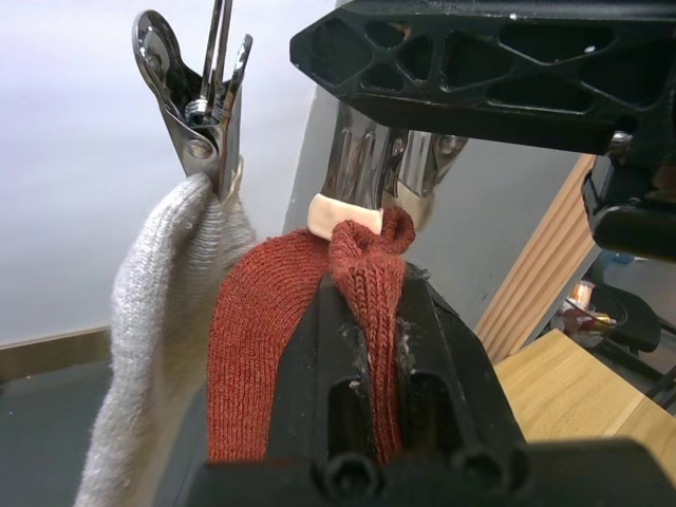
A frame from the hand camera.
The range from the camera to the rust-red sock at <269, 338> is 4 inches.
The range from the camera to the metal clip at <364, 180> is 5 inches.
The scene depth at pixel <169, 32> is 4 inches.
Pixel <359, 161> lies at roughly 4 inches from the camera.
From where the picture was taken, pixel <540, 138> is about 3 inches away.
From the lens, pixel <431, 73> is about 3 inches away.
The distance separating pixel <431, 73> and the rust-red sock at <269, 338> is roughly 3 inches.
From the look of it, pixel <451, 53> is 3 inches from the camera.
